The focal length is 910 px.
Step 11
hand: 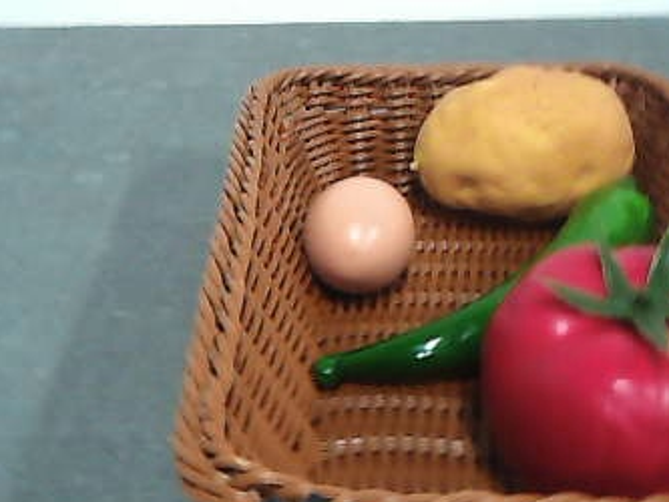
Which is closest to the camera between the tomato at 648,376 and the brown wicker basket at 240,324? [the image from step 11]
tomato
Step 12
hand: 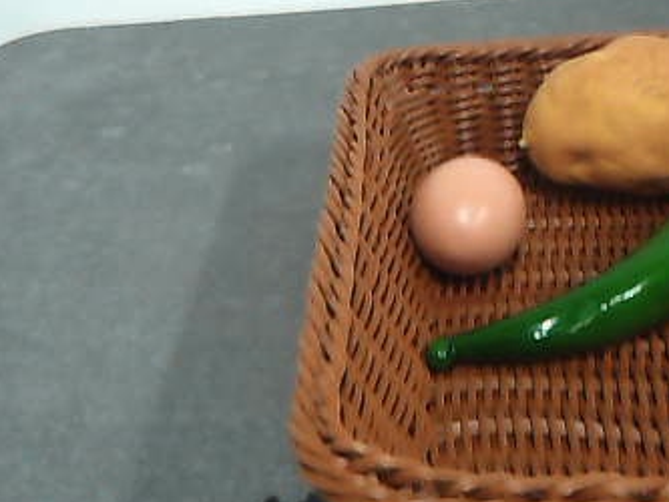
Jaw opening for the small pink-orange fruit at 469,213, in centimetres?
4.3
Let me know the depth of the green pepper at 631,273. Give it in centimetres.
30.5
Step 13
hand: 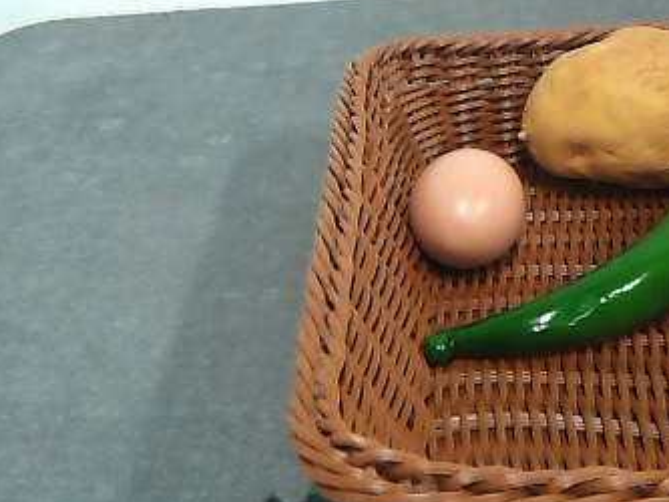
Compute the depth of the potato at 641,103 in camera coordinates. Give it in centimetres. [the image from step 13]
35.4
